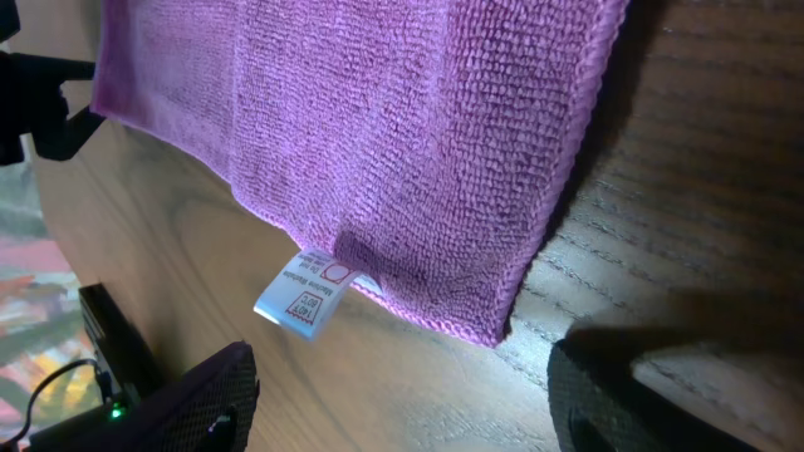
Would the small white label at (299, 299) be too far for the gripper if its fingertips can move just 70 millimeters?
(A) Yes
(B) No
B
which vertical way in the frame should the gripper move to line up with the purple cloth at (383, 117)?
(A) down
(B) up
B
